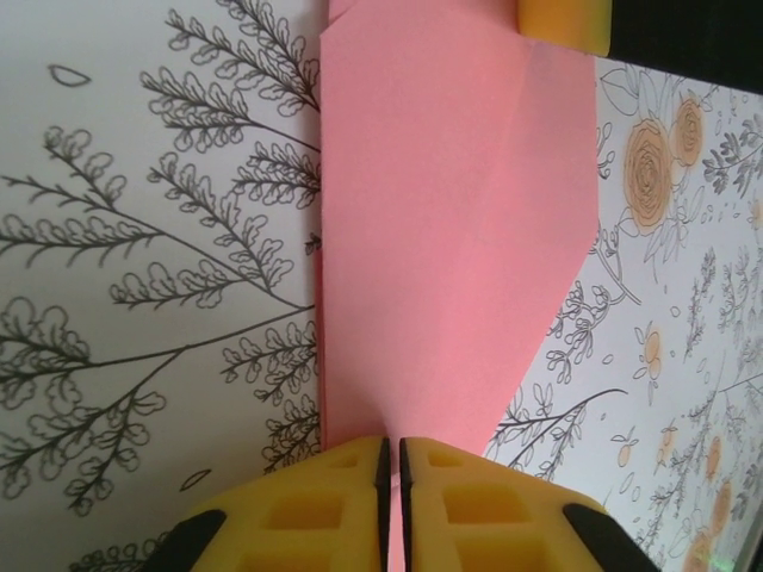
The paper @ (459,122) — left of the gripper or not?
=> no
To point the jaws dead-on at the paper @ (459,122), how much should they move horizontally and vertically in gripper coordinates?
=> Go 0.6 inches right and 2.4 inches up.
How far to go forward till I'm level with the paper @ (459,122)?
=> It's 1.6 inches.
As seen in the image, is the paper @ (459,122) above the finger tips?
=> Yes.
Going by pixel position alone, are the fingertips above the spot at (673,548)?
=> Yes.
